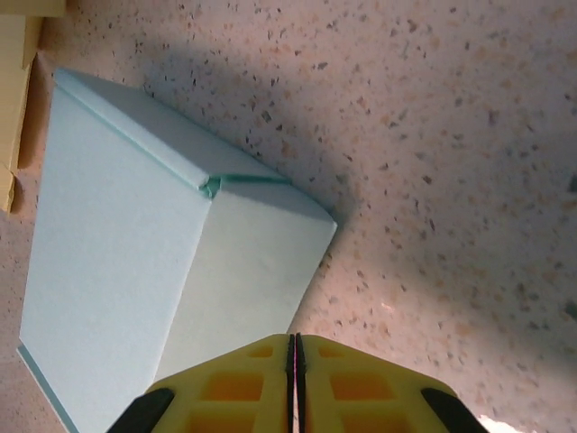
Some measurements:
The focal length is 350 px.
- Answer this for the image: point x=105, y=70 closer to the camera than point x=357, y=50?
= no
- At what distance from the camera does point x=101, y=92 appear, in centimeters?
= 13.6
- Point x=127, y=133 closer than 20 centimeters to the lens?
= yes
